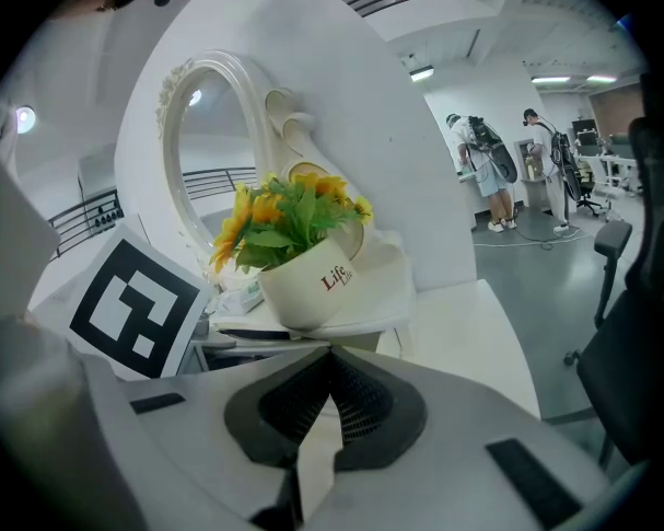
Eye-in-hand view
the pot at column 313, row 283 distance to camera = 16.9 centimetres
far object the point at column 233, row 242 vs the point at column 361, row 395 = The point at column 233, row 242
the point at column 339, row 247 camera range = 21.6 centimetres
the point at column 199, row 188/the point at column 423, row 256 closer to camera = The point at column 423, row 256
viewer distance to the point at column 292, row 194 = 17.2 centimetres
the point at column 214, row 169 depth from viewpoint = 333.9 centimetres
